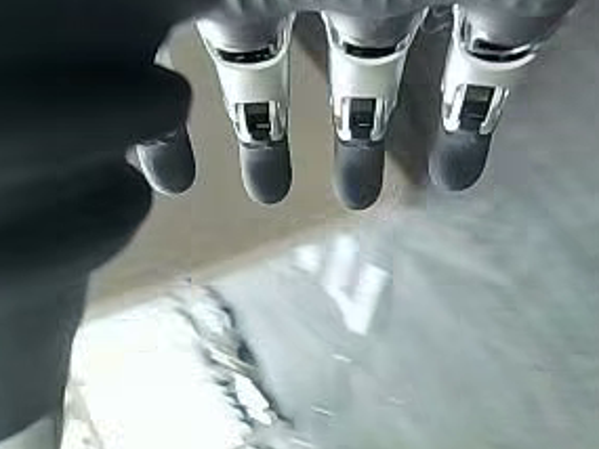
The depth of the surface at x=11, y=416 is 65 millimeters.
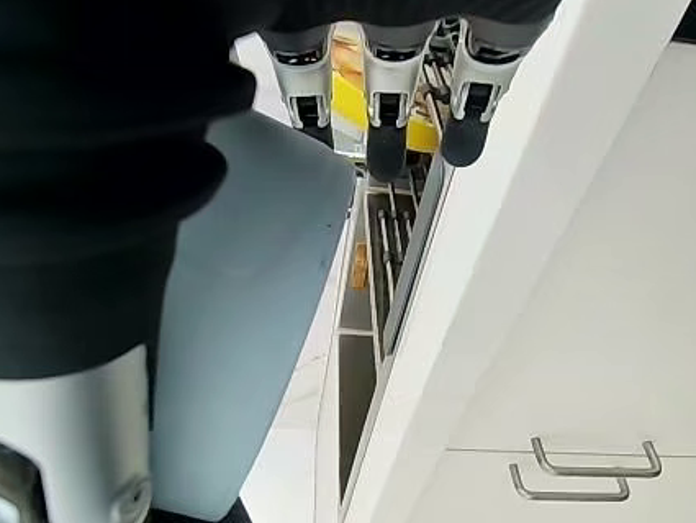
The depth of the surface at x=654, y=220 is 317 millimeters.
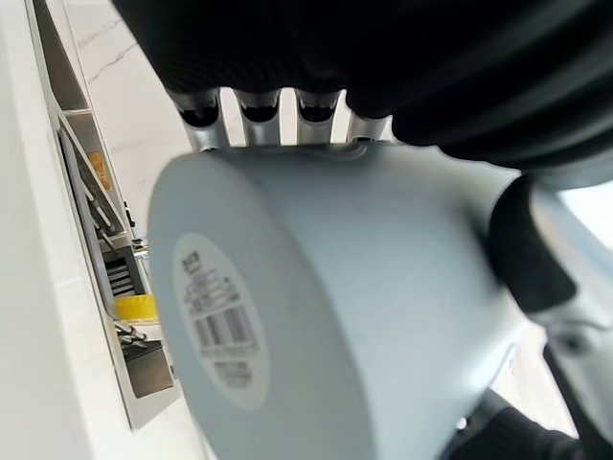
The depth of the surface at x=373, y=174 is 72 millimeters.
